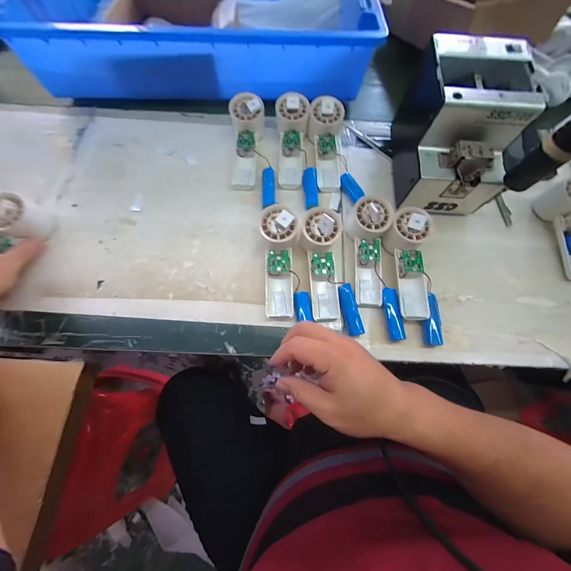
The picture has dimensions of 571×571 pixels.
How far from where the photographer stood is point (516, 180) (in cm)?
31.8

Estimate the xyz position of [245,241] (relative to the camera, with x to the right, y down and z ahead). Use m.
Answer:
(-0.063, -0.070, 0.396)

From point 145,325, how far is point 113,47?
44.6cm

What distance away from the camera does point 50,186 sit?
1.365 ft

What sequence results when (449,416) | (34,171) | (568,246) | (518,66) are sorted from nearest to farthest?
1. (449,416)
2. (518,66)
3. (568,246)
4. (34,171)

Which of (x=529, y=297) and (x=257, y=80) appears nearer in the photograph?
(x=529, y=297)

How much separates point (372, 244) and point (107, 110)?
555mm

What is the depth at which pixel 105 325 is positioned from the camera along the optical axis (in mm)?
355

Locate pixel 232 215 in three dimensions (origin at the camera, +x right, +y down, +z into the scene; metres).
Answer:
(-0.088, -0.115, 0.413)

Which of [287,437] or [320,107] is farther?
[287,437]

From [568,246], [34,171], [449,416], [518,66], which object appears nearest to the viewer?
[449,416]

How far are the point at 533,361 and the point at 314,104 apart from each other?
50.8 cm

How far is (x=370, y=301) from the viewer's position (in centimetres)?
36.3

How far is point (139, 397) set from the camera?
25.79 inches

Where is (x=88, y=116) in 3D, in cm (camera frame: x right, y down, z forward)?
(-37.2, -31.9, 47.4)

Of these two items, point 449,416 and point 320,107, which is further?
point 320,107

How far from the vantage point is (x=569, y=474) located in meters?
0.209

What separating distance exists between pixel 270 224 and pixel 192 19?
52.8cm

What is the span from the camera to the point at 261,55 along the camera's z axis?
1.353 ft

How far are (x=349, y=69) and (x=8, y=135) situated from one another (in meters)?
0.613

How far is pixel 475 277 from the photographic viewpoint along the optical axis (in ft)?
1.234

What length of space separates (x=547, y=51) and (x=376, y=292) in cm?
68.2

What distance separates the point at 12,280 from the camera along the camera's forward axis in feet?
1.120
